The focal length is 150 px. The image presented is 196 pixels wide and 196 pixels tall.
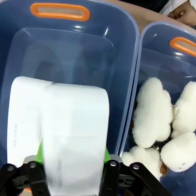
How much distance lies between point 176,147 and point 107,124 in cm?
15.2

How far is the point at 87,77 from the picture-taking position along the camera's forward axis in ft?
0.761

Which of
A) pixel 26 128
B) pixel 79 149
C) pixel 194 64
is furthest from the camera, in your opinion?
pixel 194 64

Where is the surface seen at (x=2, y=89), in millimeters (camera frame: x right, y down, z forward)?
(-158, -16, 211)

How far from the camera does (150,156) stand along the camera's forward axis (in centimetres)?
20.0

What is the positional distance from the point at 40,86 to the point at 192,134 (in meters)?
0.224

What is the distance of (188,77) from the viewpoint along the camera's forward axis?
0.232 meters

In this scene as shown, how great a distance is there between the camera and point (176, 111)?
195 millimetres

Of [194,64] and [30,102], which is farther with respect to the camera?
[194,64]

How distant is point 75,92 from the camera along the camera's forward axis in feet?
0.306

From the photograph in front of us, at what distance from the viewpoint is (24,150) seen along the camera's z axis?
153mm

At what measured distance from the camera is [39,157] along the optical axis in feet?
0.322

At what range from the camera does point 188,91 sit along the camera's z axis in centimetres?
19.3

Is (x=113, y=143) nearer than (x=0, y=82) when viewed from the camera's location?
Yes

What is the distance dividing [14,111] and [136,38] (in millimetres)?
158

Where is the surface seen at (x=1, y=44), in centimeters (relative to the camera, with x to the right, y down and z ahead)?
(-14.6, -8.4, 18.4)

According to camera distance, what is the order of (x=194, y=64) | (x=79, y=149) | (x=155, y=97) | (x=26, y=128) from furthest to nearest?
(x=194, y=64)
(x=155, y=97)
(x=26, y=128)
(x=79, y=149)

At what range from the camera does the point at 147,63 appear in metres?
0.228

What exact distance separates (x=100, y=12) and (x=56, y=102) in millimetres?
132

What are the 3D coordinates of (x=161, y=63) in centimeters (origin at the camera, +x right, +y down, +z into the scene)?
(10.8, -5.8, 22.8)

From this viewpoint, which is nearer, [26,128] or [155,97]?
[26,128]

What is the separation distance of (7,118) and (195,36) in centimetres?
31.4
